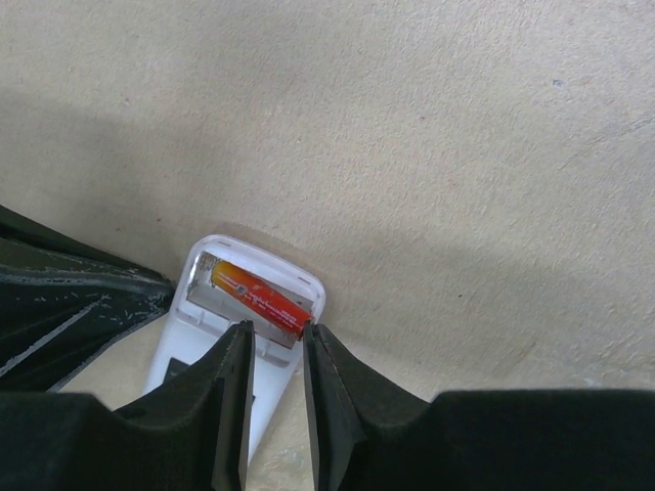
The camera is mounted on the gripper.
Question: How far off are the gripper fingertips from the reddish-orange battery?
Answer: roughly 2.4cm

